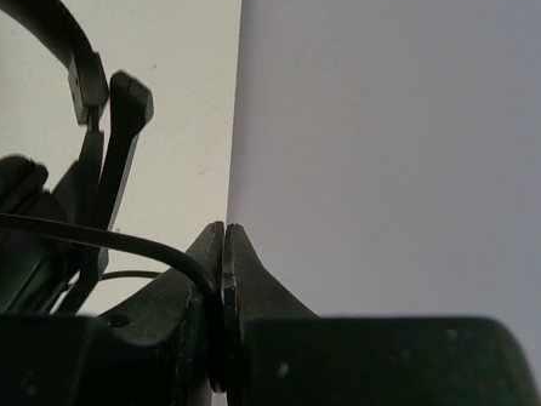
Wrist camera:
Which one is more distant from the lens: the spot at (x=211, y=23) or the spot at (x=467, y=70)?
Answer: the spot at (x=211, y=23)
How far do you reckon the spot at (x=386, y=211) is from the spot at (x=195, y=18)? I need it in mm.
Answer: 359 millimeters
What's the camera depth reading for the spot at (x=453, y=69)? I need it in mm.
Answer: 564 millimeters
